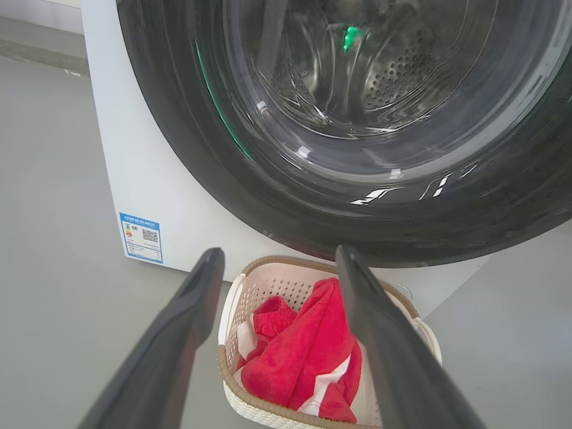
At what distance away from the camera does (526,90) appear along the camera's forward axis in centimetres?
28.5

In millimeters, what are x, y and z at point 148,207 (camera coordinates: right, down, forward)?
(-219, -11, 457)

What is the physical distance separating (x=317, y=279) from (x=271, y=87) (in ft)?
1.016

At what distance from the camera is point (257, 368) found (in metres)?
0.364

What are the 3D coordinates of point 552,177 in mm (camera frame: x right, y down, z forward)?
(279, -38, 298)

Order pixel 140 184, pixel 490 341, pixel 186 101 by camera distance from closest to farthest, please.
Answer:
pixel 186 101 → pixel 140 184 → pixel 490 341

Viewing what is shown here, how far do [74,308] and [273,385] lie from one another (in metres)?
0.368

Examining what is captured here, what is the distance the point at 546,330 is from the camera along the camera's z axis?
2.254 feet

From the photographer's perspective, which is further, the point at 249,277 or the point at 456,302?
the point at 456,302

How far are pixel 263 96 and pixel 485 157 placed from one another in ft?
0.851

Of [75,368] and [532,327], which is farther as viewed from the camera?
[532,327]

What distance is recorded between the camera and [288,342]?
368 millimetres

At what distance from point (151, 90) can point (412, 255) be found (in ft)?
1.216

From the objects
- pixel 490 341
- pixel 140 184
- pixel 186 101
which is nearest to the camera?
pixel 186 101

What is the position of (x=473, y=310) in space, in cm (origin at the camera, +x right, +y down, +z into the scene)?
(43.8, 22.4, 68.2)

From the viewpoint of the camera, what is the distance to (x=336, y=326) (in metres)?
0.373

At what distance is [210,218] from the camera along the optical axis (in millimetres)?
456

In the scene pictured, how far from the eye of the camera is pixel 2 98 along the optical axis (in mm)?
811

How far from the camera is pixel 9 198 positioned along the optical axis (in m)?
0.608

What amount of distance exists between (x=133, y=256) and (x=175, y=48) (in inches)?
16.04

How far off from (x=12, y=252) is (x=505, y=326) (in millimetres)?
1048

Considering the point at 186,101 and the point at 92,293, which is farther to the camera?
the point at 92,293

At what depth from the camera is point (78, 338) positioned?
1.458 feet
